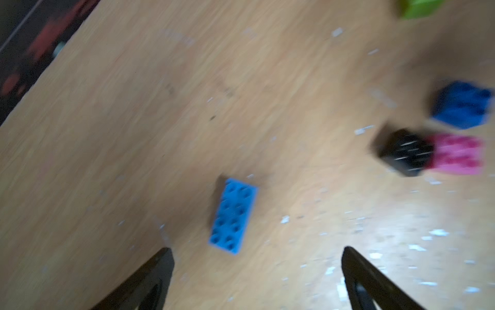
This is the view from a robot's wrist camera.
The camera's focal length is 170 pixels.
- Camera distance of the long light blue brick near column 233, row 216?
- Its depth is about 0.167 m.
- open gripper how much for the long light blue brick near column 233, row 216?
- Around 0.034 m, I'd say.
